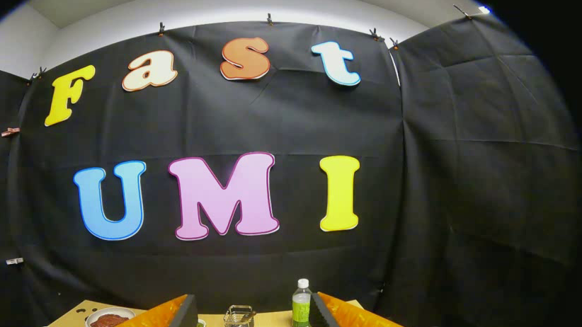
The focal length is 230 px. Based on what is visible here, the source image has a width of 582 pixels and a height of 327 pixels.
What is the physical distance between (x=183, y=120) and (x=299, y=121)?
1.363 ft

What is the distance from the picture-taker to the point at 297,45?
3.092 feet

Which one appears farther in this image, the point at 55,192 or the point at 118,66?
the point at 118,66

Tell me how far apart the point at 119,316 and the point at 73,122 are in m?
0.914

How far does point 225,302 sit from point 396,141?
3.318ft

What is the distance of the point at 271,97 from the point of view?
84.4 centimetres

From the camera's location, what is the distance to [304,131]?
0.842 m

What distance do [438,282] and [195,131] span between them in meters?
1.112

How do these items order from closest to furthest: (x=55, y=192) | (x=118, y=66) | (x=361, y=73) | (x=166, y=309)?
(x=166, y=309) → (x=55, y=192) → (x=118, y=66) → (x=361, y=73)

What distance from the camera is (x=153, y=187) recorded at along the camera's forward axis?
67.5cm

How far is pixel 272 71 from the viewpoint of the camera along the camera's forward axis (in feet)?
2.873

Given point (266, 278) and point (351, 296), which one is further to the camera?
point (351, 296)

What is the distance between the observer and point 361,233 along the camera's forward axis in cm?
82.7

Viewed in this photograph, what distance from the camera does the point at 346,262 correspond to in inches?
31.03

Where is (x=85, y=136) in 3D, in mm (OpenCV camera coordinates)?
(-786, -177, 647)

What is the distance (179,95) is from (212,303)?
2.904ft

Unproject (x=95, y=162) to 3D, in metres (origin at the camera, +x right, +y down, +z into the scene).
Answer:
(-0.709, -0.046, 0.641)

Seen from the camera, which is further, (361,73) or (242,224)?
(361,73)

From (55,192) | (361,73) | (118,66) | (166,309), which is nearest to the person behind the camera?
(166,309)

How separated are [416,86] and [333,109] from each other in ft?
1.660

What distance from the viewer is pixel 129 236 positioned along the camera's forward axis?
624 millimetres

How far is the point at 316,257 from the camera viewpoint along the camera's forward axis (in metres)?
0.760

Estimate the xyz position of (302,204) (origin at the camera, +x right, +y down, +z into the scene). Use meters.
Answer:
(0.042, 0.160, 0.782)
